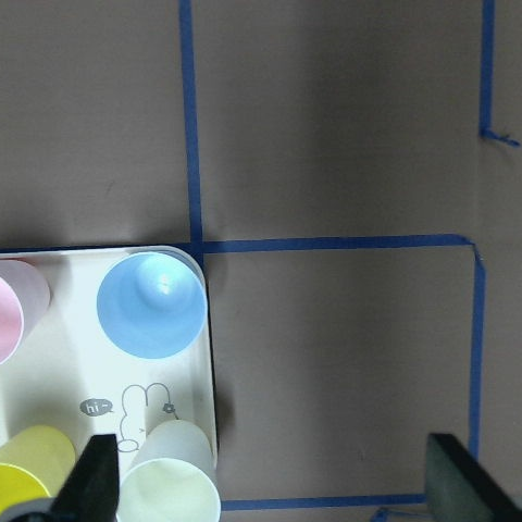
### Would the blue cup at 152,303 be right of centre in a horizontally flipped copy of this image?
yes

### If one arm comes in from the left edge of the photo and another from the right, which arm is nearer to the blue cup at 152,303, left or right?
left

